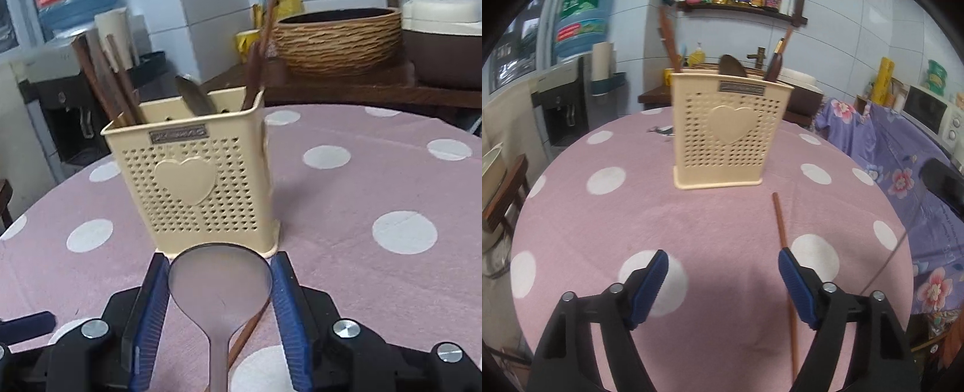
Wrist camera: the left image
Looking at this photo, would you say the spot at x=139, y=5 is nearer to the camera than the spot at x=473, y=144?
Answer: No
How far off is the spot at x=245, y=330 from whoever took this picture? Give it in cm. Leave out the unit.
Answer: 28
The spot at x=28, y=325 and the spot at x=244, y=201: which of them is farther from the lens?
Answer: spot at x=244, y=201
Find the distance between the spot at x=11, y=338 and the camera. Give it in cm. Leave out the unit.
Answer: 20
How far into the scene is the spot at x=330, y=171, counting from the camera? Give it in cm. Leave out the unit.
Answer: 47
